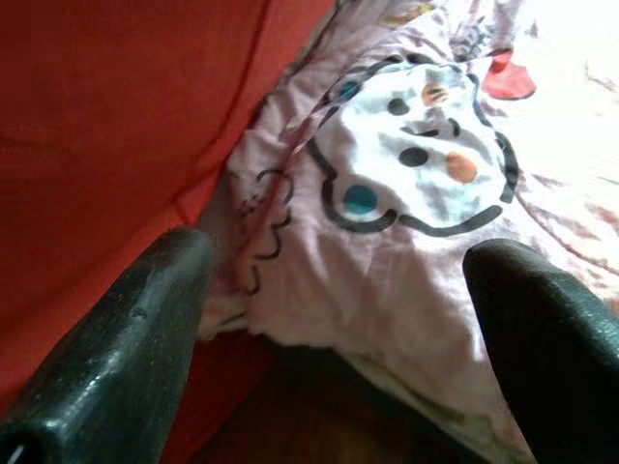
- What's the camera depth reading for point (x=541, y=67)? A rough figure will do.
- Approximately 0.39 metres.
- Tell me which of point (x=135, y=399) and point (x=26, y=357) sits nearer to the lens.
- Point (x=135, y=399).
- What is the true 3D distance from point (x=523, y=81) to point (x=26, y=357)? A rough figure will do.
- Approximately 0.44 metres.
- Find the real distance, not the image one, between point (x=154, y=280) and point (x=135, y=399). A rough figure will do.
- Approximately 0.02 metres.
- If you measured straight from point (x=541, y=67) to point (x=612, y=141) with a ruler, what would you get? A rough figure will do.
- Approximately 0.10 metres.
